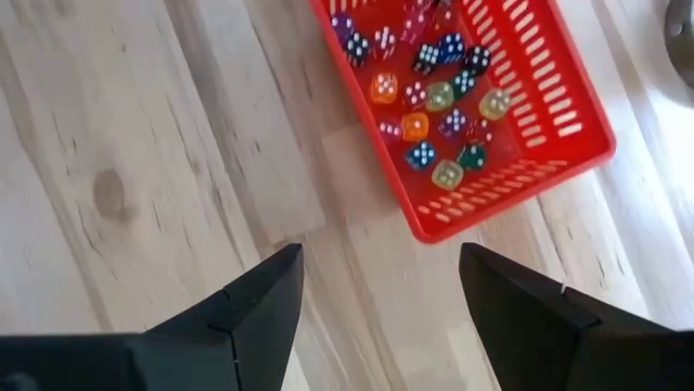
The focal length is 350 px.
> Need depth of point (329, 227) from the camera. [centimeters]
Somewhere near 21.2 centimeters.
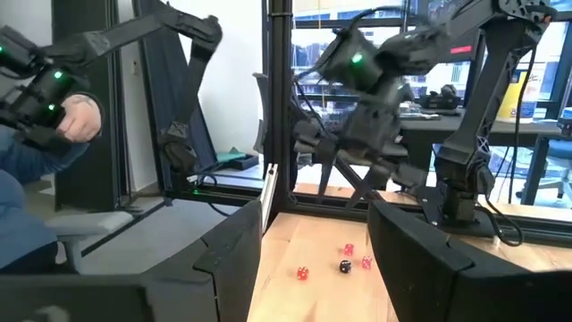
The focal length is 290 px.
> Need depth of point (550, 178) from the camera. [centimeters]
Somewhere near 243.4 centimeters.
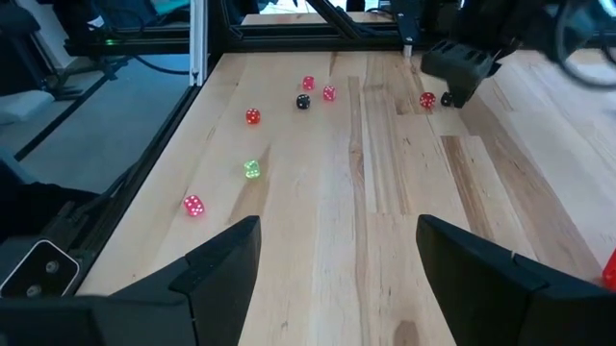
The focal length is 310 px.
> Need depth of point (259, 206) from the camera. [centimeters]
Somewhere near 29.1 centimeters.
